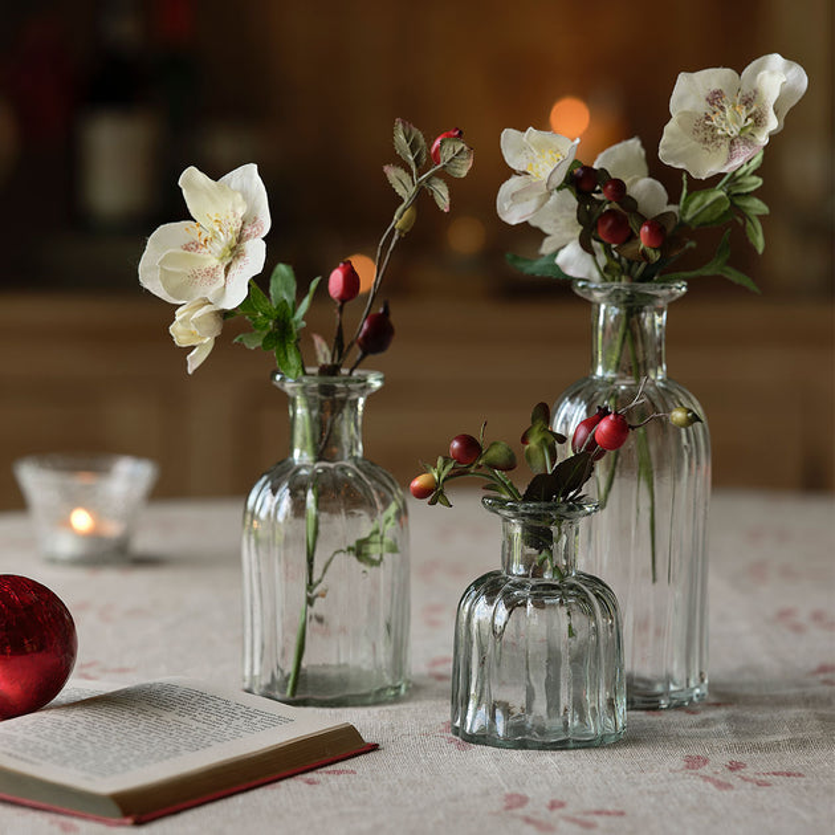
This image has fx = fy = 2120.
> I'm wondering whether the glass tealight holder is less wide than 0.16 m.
Yes.
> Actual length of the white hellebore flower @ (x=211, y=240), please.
0.069 m.
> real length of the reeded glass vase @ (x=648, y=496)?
0.192 m.
